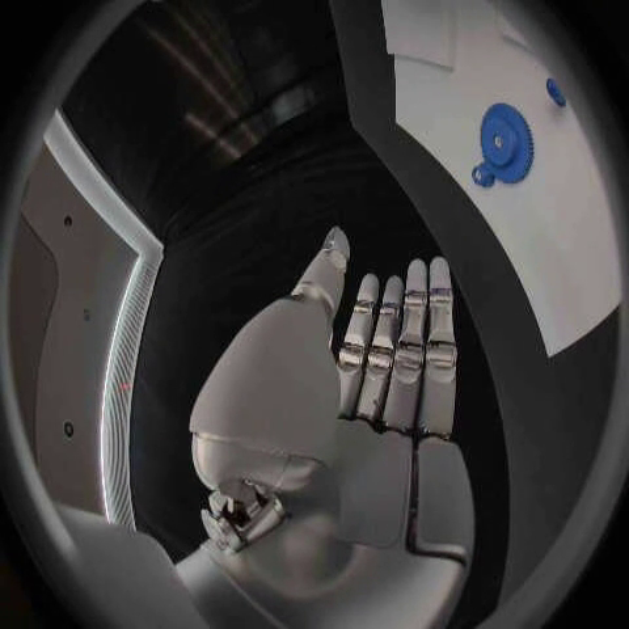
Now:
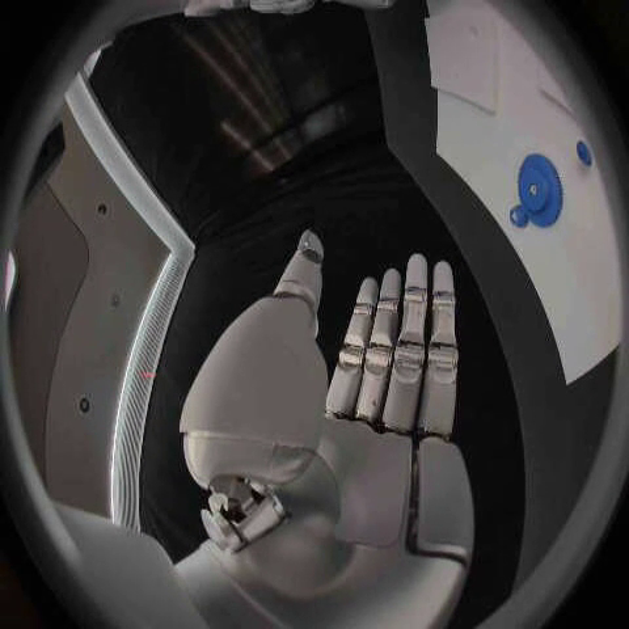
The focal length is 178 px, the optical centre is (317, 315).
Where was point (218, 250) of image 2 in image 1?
[187, 247]
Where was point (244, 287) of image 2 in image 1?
[215, 282]
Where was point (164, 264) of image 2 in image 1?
[133, 269]
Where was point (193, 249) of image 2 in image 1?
[161, 249]
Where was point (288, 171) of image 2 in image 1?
[256, 156]
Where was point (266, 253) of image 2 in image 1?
[235, 244]
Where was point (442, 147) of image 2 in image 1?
[400, 116]
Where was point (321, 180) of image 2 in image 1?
[289, 164]
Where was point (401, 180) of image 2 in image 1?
[370, 159]
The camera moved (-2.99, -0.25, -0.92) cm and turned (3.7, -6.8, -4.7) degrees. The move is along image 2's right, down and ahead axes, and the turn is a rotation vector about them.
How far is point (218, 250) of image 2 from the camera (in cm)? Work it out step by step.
Same point in image 1: (187, 247)
Lens distortion: too large to triangulate
Depth by eye ~ 143.5 cm
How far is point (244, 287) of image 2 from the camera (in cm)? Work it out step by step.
Same point in image 1: (215, 282)
Lens distortion: too large to triangulate
Depth by eye ~ 108.4 cm
